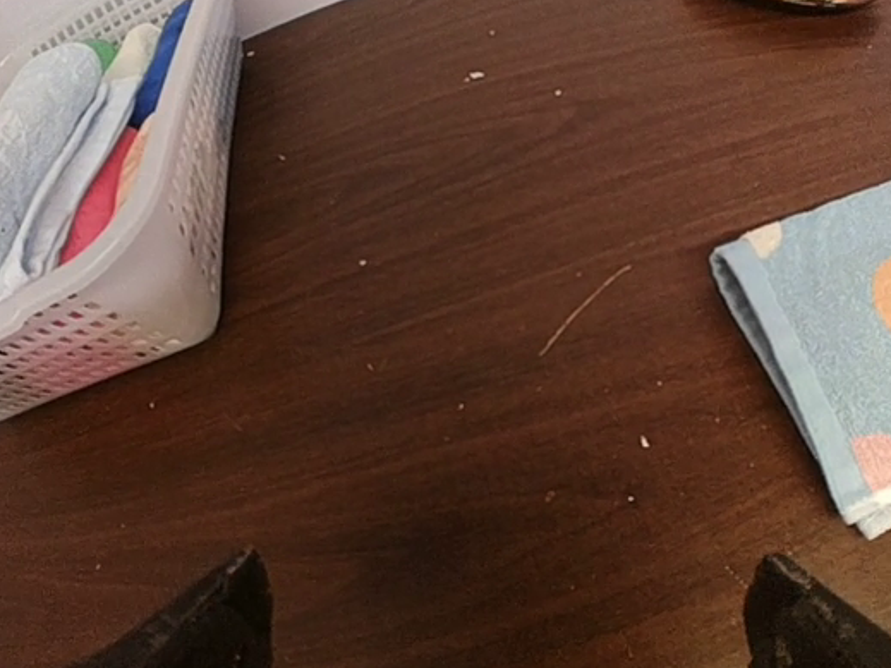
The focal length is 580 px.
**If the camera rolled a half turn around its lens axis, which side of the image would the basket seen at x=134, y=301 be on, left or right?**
right

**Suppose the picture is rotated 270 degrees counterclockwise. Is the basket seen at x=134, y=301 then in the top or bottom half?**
top

